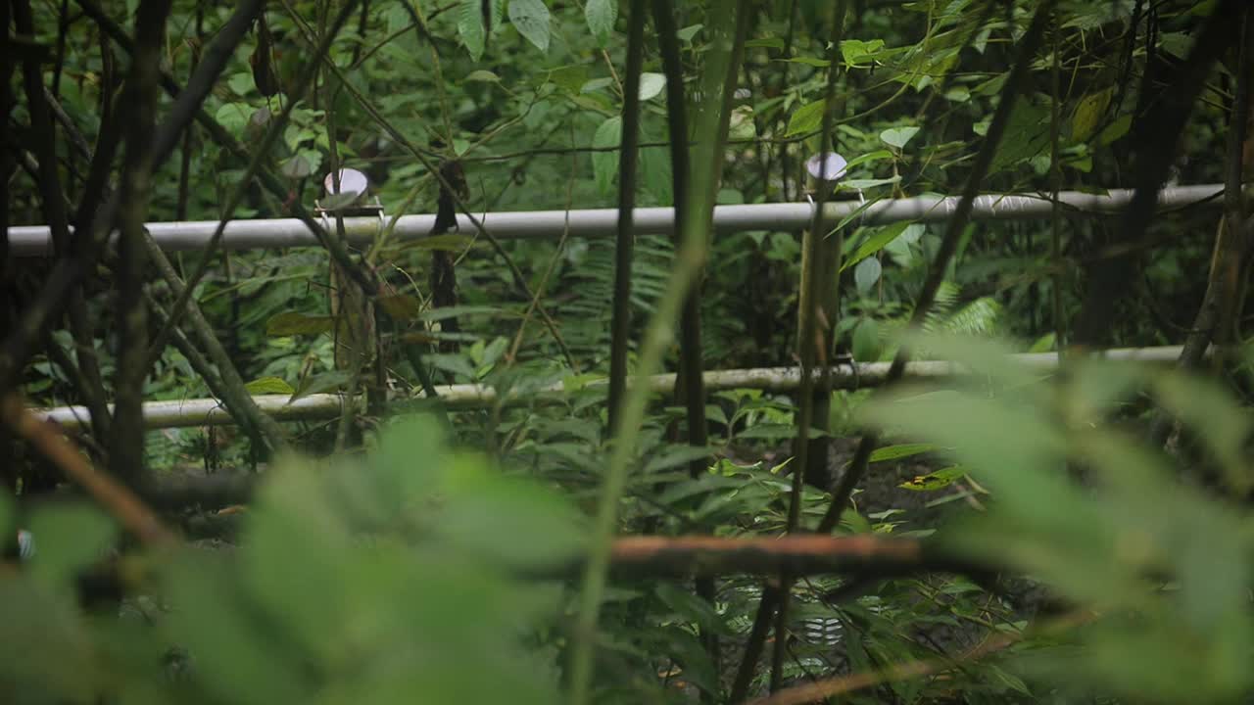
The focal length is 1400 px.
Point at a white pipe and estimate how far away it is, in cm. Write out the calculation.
Position in the image: (641, 219)
Edge pixels: (9, 246), (1221, 202)
Apparent size = √((1221 - 9)² + (246 - 202)²) = 1213 px
True size ≈ 304.6 cm
Depth = focal length · true size / apparent size = 1400 · 304.6 / 1213 = 351.6 cm
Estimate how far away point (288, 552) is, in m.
1.376
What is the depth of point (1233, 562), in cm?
138.5
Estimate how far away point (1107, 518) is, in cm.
140.6
